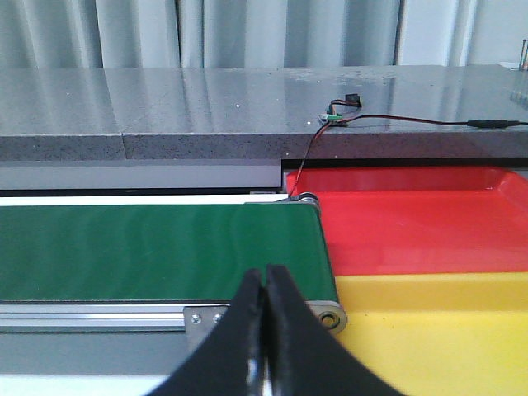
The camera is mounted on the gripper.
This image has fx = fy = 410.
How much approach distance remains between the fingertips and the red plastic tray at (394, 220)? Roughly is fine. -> Close to 377 mm.
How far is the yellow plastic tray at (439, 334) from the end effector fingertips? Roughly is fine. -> roughly 286 mm
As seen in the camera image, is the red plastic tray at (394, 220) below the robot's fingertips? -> No.
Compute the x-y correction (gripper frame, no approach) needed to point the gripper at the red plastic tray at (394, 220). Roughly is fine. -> The gripper should go 165 mm right and 151 mm down.
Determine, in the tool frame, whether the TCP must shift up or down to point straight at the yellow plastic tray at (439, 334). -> Move down.
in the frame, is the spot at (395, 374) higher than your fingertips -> No.
